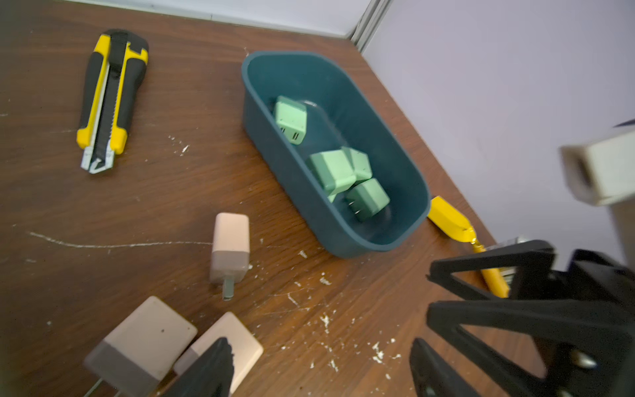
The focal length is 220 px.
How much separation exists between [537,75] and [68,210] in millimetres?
636

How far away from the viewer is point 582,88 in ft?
1.15

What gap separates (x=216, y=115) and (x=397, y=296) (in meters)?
0.30

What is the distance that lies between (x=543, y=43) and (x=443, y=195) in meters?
0.27

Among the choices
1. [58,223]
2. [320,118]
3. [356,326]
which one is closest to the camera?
[58,223]

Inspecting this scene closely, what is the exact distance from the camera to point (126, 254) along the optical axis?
174 millimetres

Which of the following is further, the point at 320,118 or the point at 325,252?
the point at 320,118

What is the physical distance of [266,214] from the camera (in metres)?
0.24

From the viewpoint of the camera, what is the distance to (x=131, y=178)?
7.76 inches

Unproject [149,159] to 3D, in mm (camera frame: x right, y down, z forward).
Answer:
(-160, -50, 211)

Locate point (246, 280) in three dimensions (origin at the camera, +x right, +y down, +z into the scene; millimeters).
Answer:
(-66, 56, 206)

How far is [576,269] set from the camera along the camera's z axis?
0.13 m

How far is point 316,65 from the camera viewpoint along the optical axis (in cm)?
29.8

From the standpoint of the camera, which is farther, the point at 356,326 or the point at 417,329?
the point at 417,329

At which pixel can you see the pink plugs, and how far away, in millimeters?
[141, 344], 136 millimeters

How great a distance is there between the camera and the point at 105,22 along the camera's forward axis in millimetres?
253

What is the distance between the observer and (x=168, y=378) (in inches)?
6.06

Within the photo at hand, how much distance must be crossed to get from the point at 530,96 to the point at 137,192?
0.59 m
